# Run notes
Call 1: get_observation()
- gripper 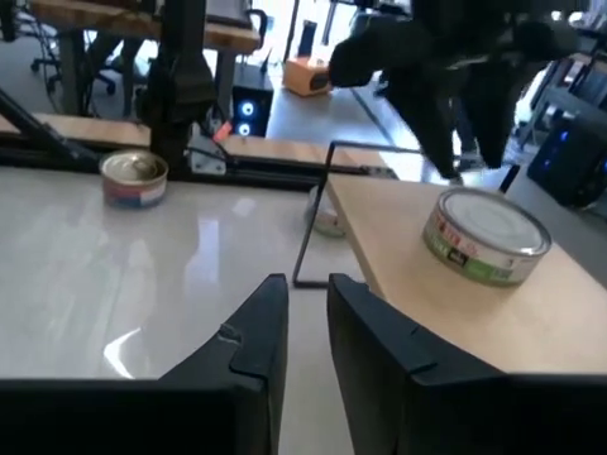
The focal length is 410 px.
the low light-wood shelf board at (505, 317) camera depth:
0.29 m.
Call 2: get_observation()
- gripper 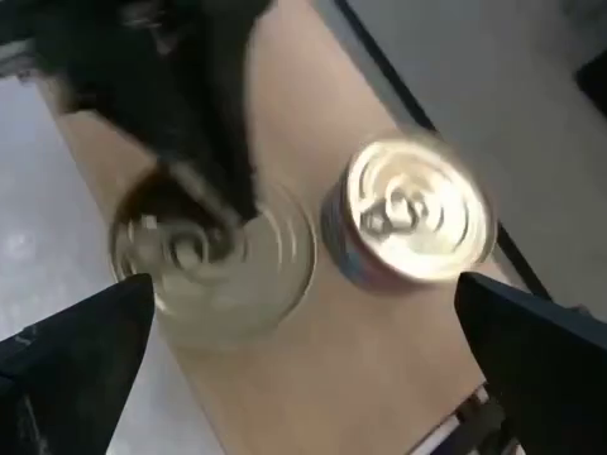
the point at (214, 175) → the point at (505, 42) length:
2.33 m.
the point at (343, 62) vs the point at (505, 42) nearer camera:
The point at (343, 62).
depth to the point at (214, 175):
0.13 m.
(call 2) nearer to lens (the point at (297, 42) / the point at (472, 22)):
The point at (297, 42).
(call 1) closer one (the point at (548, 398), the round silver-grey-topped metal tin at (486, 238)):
The point at (548, 398).
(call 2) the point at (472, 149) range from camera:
1.70 m.
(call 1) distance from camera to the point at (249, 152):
0.71 m.
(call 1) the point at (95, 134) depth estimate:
0.67 m.
